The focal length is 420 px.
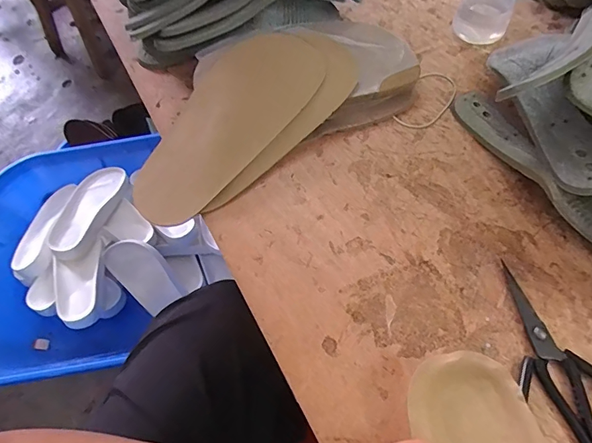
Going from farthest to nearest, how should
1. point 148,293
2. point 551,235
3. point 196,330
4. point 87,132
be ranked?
point 87,132 > point 148,293 > point 196,330 > point 551,235

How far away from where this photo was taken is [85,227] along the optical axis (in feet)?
2.832

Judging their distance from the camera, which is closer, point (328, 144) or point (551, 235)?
point (551, 235)

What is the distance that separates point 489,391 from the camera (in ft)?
1.007

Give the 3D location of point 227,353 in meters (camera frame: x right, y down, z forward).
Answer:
(-0.080, 0.154, 0.491)

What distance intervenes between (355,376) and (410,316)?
7.1 cm

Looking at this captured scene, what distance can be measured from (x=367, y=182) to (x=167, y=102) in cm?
25.6

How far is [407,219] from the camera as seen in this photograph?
41.3 cm

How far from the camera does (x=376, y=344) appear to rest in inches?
13.99

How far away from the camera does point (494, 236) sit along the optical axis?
403 mm

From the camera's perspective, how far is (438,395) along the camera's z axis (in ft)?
0.998

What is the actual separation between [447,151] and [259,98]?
0.208 meters

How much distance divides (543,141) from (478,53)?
0.594 feet

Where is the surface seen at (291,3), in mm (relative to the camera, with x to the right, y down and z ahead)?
(-6, -258, 499)

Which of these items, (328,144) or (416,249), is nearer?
(416,249)

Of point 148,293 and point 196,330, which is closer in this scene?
point 196,330

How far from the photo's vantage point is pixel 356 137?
46.4 centimetres

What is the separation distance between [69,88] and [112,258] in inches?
38.81

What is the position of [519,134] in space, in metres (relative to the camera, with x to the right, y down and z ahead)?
(0.234, -0.091, 0.441)

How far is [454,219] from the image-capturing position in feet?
1.356

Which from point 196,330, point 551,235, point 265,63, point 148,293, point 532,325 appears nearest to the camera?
point 532,325

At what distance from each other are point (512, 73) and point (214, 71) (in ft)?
1.005

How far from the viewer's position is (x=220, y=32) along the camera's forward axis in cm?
49.0
